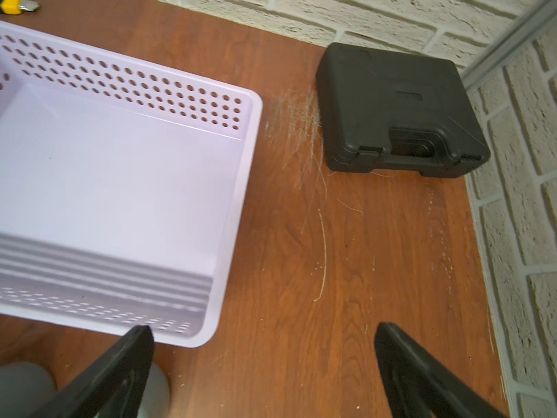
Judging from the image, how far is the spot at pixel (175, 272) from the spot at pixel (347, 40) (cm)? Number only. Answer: 49.8
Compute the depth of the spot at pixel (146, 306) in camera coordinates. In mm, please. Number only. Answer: 250
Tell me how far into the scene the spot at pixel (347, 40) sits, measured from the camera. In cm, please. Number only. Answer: 46.6
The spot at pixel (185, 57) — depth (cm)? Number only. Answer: 37.6
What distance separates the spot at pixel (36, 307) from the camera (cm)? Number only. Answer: 17.1
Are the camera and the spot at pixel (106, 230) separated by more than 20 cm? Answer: Yes.
